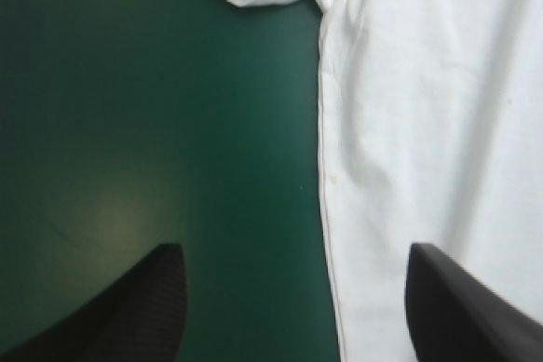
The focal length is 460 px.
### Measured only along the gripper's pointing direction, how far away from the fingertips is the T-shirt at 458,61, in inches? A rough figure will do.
roughly 7 inches

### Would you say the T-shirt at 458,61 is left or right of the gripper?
right

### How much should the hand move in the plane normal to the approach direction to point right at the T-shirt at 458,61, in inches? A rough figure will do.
right 4 inches, then up 1 inch

